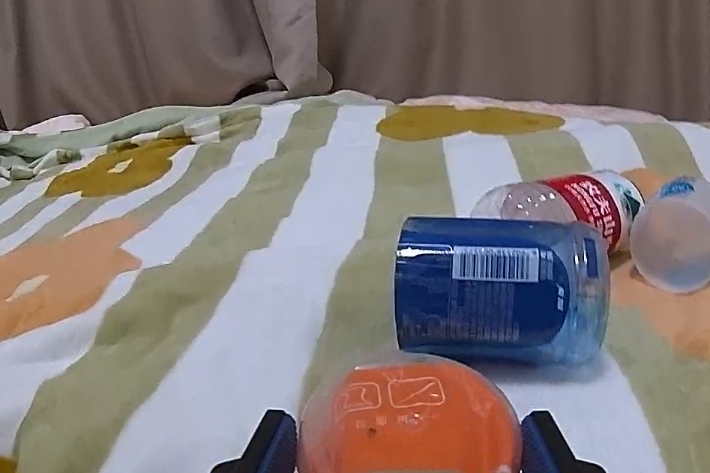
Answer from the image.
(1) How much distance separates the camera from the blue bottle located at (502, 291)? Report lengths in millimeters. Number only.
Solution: 171
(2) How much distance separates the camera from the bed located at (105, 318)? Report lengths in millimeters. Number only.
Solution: 230
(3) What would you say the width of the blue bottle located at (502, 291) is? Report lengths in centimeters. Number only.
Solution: 5.8
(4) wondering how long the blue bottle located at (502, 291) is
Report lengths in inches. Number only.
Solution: 3.4
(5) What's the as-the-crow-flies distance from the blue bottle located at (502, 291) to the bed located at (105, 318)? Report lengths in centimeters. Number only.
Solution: 22.2
